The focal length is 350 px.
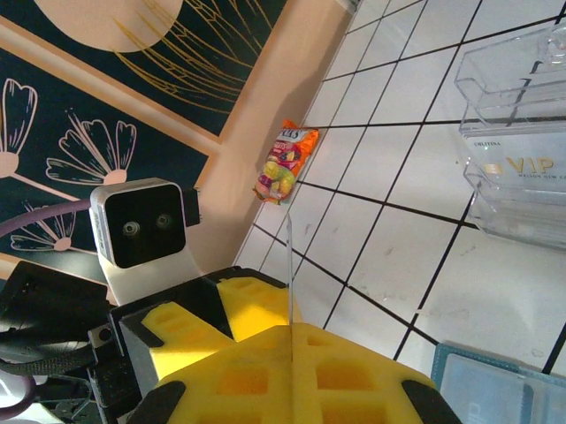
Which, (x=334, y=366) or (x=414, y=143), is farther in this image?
(x=414, y=143)

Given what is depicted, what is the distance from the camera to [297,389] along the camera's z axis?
2.38 inches

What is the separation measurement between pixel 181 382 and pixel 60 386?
0.866 ft

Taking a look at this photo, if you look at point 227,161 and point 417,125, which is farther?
point 227,161

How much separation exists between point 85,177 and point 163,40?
0.277 metres

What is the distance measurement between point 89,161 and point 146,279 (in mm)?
496

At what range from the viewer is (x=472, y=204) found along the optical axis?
29.8 cm

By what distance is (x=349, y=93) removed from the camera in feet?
1.820

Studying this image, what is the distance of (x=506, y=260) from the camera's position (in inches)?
10.13

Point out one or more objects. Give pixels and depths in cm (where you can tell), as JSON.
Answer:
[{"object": "snack packet", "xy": [285, 163], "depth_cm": 57.5}, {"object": "clear plastic tray", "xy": [522, 132]}]

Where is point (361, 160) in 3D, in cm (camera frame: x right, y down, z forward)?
(10.3, -7.3, 45.8)

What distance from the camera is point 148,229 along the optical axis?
0.191 m

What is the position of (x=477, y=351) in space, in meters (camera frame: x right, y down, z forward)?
(0.140, 0.097, 0.249)

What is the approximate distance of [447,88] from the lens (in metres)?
0.378

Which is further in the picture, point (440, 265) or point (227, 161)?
point (227, 161)

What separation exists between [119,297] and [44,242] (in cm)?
50.7

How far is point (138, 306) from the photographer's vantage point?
177mm

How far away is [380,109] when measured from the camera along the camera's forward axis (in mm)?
466
